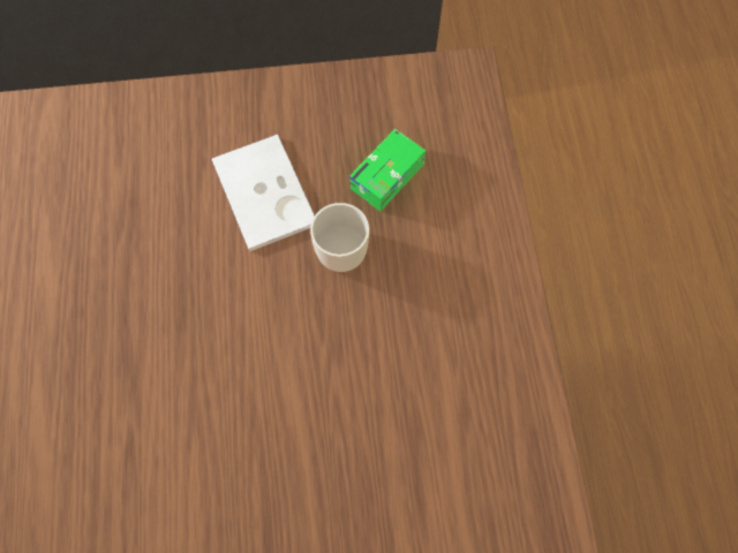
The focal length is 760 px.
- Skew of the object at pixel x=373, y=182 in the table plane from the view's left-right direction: 50°
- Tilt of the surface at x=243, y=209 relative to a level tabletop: 0°
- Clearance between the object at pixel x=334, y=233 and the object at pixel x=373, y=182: 34 mm
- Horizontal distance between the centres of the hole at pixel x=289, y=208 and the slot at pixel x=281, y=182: 35 mm
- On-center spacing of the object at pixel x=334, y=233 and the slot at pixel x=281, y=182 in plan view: 107 mm
